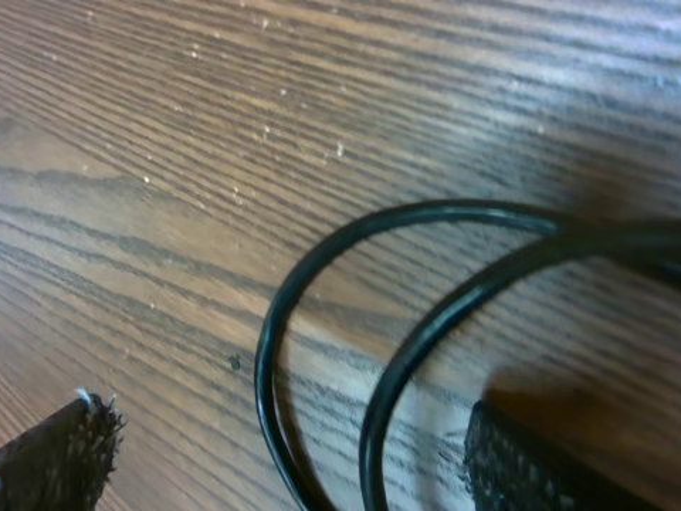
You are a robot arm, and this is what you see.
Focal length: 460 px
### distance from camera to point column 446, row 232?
101 mm.

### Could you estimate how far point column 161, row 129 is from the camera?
135 mm.

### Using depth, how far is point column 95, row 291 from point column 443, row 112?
133 mm.

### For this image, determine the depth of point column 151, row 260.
144 mm.

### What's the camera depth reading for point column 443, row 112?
98 mm.

